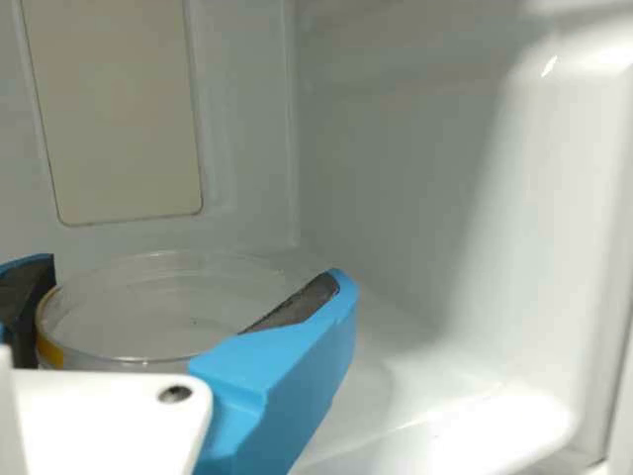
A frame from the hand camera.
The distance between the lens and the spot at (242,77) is 12.6 inches.
